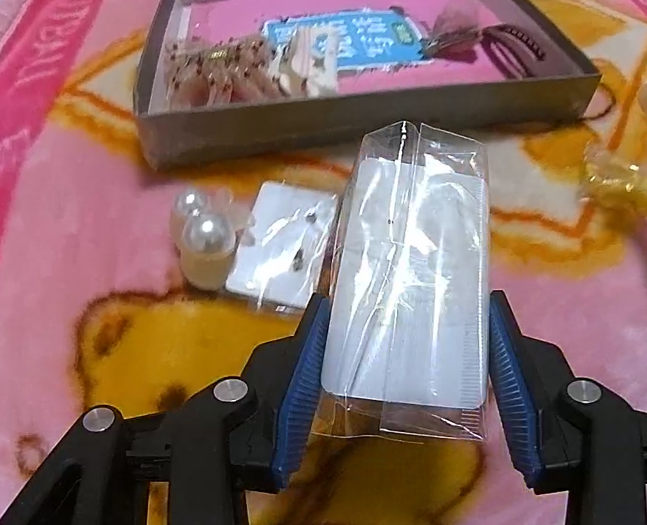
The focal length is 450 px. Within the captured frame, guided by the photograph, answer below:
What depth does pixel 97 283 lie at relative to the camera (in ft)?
0.683

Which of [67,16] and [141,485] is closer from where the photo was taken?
[141,485]

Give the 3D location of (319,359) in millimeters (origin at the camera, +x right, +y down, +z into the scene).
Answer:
(-1, 23, 105)

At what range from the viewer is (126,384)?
0.179 metres

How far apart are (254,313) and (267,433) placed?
12.2cm

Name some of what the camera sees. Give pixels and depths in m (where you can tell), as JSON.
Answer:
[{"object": "shallow grey box", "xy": [361, 113], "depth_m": 0.238}, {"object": "clear plastic packet", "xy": [409, 273]}, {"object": "earring card", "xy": [283, 244], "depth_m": 0.209}, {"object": "blanket", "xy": [589, 287], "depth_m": 0.197}]

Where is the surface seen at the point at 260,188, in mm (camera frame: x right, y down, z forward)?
(-32, -37, 226)

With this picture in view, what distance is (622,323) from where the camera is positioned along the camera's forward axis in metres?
0.187

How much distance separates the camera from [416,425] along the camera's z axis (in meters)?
0.103

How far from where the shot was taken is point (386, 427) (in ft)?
0.338

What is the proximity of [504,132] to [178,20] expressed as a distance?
0.942 ft

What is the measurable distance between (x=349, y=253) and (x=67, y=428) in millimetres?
154

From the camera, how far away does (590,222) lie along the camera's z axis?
0.221 meters

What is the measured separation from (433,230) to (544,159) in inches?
7.05

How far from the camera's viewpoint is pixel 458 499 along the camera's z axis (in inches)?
6.24

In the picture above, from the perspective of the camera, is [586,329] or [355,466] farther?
[586,329]

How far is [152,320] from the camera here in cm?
19.7

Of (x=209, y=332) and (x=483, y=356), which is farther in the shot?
(x=209, y=332)
